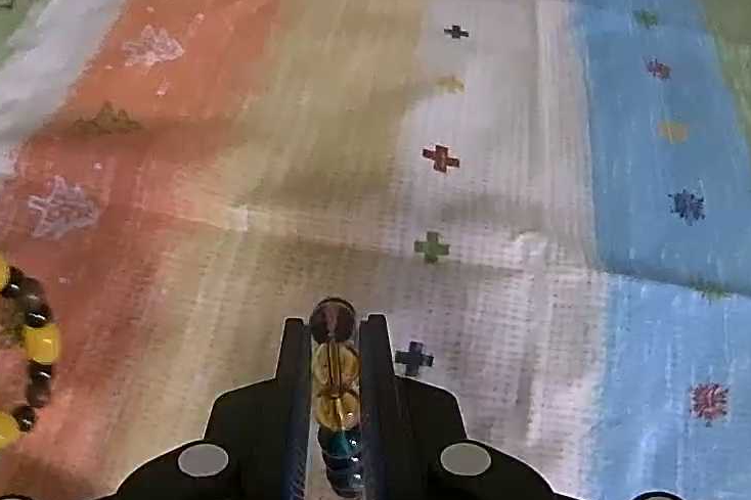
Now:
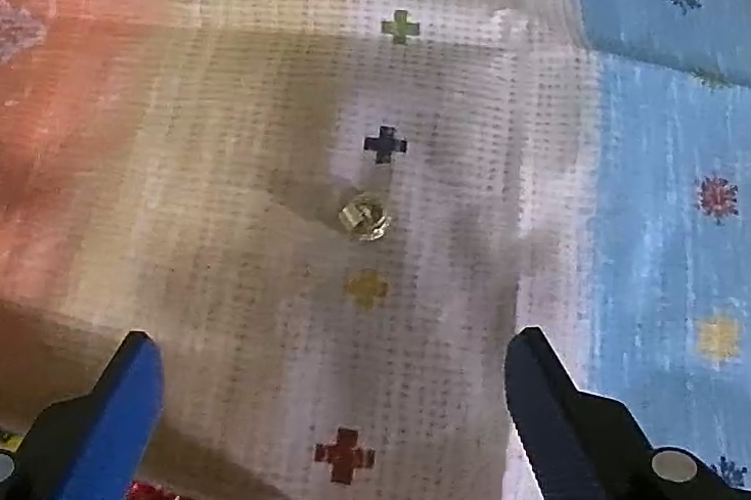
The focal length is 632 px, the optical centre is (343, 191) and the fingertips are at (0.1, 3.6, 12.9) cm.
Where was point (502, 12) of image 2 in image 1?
[524, 236]
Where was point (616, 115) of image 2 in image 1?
[621, 332]
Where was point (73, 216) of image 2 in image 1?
[122, 400]
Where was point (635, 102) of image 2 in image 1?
[640, 319]
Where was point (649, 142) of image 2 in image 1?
[650, 355]
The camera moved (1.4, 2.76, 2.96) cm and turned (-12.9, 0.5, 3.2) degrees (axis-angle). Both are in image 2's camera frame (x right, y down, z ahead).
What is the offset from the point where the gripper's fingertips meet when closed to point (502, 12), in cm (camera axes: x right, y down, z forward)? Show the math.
Match in image 1: (524, 236)
Lens distortion: too large to triangulate
Estimated depth: about 26.3 cm
Right of the camera: about 7.0 cm
Down from the camera: about -7.8 cm
From the fingertips = (right, down, depth) - fingertips = (7.0, -7.8, 26.3) - (0.1, 3.6, 12.9) = (6.9, -11.4, 13.4) cm
Between the fingers? no
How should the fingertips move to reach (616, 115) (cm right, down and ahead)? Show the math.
Match in image 1: (621, 332)
Lens distortion: too large to triangulate
Estimated depth: about 24.1 cm
Right of the camera: about 11.2 cm
Down from the camera: about -3.1 cm
From the fingertips = (right, down, depth) - fingertips = (11.2, -3.1, 24.1) - (0.1, 3.6, 12.9) = (11.1, -6.7, 11.2) cm
Between the fingers? no
